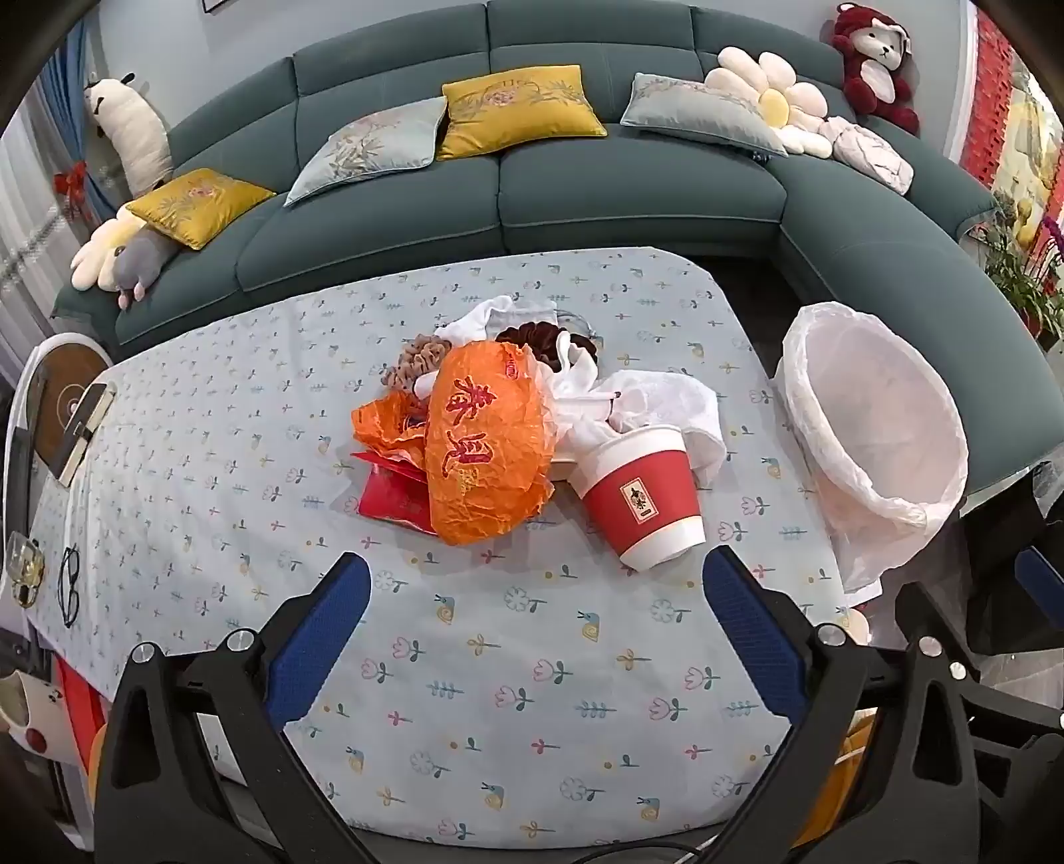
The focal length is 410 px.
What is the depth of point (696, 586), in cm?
24.8
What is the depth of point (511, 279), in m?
0.46
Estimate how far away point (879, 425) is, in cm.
38.4
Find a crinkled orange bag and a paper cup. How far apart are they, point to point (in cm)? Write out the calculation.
Crinkled orange bag: pixel (489, 445), depth ≈ 24.6 cm
Paper cup: pixel (633, 484), depth ≈ 25.4 cm
Offset across the image ≈ 9.3 cm
Depth offset = 25.4 - 24.6 = 0.8 cm
Straight-line distance = √(offset across the image² + depth offset²) = √(9.3² + 0.8²) = 9.3 cm
